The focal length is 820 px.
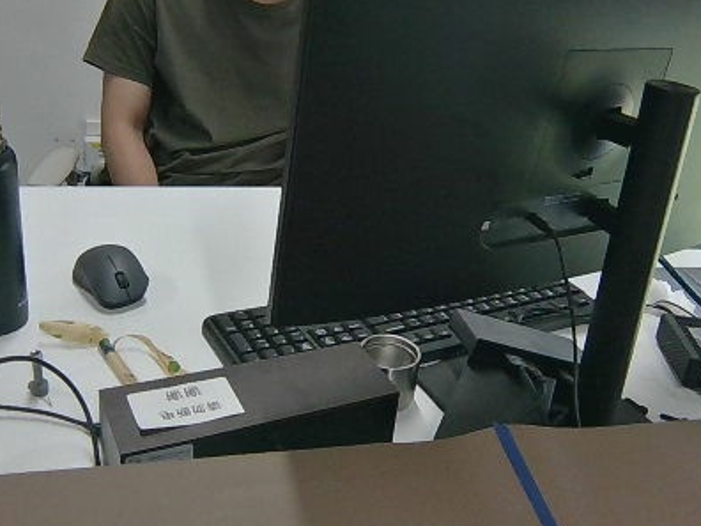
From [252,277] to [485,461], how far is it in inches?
18.44

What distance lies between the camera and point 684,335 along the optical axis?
2.843 ft

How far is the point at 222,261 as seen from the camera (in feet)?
3.241

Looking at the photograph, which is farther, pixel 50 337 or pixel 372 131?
pixel 50 337

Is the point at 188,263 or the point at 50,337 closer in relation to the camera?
the point at 50,337

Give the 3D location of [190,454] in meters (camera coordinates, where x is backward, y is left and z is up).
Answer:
(-0.609, 0.118, -0.141)

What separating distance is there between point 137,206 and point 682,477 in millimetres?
776

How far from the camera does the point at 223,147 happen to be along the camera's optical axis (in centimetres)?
145.8

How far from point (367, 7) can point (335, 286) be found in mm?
210

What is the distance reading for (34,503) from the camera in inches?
19.12

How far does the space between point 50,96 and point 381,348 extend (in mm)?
1800

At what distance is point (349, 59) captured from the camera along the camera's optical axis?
1.721 feet

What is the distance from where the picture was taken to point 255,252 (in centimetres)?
102.0

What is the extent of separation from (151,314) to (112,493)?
1.265 ft

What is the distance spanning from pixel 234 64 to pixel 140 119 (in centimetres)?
19.4

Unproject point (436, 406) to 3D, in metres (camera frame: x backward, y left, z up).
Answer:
(-0.779, -0.081, -0.136)

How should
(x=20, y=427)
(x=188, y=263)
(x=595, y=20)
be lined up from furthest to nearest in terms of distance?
1. (x=188, y=263)
2. (x=20, y=427)
3. (x=595, y=20)

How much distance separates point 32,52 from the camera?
86.24 inches

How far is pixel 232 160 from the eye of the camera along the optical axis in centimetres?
145.7

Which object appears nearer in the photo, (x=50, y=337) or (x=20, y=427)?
(x=20, y=427)

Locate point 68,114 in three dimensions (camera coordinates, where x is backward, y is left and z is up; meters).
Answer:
(-2.291, 0.792, 0.418)

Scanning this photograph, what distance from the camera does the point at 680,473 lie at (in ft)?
1.856

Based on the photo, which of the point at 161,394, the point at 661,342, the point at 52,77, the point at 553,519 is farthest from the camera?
the point at 52,77
